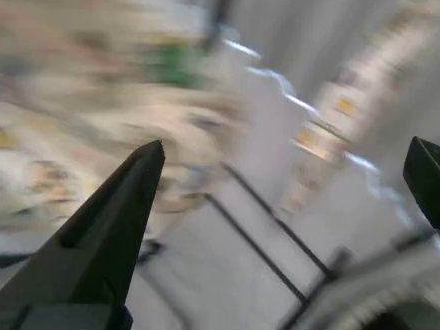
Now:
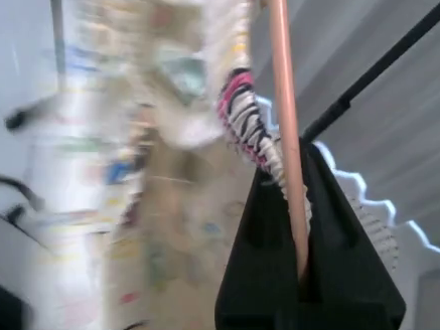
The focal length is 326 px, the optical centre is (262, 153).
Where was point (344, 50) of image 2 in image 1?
out of view
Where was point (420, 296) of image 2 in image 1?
out of view
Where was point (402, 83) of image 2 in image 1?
out of view
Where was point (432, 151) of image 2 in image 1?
out of view
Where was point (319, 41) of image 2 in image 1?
out of view
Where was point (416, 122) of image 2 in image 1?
out of view
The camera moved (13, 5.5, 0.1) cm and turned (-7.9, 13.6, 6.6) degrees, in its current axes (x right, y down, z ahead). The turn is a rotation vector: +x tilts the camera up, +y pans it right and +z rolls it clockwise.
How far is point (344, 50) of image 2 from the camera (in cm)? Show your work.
Same point in image 1: out of view, so can't triangulate
Estimated depth ≈ 116.8 cm
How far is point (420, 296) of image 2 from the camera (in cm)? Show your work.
Same point in image 1: out of view, so can't triangulate
Estimated depth ≈ 145.2 cm
